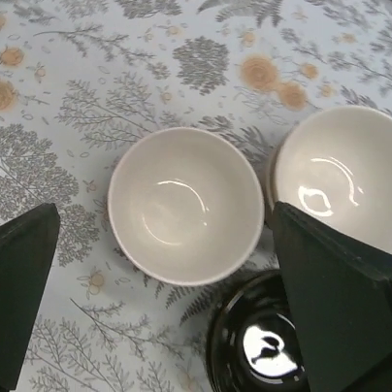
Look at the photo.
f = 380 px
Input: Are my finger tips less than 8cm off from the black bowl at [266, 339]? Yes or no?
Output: No
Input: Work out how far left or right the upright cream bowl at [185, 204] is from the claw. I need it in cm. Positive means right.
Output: 1.6
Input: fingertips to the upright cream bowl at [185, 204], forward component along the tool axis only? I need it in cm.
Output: 10.9
